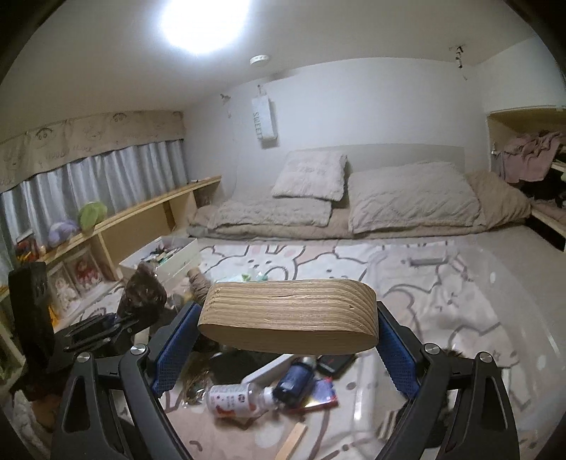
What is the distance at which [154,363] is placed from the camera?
0.209ft

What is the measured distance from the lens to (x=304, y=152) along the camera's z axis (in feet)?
4.079

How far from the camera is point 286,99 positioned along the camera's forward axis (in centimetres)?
117.3

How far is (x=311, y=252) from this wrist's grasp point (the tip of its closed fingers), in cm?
75.8

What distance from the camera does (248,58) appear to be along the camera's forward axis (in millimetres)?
830

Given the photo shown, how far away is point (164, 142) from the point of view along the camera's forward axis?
4.328 ft

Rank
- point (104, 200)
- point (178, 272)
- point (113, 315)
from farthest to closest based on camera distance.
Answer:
point (104, 200), point (178, 272), point (113, 315)

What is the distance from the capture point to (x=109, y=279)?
2.612 ft

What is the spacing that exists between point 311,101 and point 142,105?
1.102m

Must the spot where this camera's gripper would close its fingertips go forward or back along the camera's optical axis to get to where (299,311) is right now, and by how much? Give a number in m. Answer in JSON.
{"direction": "back", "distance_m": 0.043}

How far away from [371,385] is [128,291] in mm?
412

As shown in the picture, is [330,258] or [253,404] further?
[330,258]

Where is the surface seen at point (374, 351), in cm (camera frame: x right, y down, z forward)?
(19.1, 23.2, 40.2)

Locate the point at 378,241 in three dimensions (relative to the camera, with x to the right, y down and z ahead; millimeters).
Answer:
(393, -11, 865)

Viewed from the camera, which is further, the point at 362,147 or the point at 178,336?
the point at 362,147

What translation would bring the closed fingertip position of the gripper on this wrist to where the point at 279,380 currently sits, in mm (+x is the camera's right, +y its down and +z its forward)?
(-11, 201, 197)

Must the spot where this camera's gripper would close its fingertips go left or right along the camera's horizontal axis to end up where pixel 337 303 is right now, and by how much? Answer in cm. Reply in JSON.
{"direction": "right", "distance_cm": 2.0}

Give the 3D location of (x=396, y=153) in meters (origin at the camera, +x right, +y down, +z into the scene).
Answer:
(0.662, -0.543, 1.106)

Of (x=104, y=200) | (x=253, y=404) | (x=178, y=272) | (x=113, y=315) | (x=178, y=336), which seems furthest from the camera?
(x=104, y=200)

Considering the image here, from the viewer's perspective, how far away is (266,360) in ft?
1.269

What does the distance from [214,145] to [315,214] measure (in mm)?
1002

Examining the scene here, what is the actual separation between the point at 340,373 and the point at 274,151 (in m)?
1.329

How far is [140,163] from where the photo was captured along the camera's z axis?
3.849 ft

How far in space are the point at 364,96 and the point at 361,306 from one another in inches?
54.14

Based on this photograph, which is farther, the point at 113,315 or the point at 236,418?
the point at 236,418

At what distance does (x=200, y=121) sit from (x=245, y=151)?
0.481m

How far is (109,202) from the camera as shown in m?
0.985
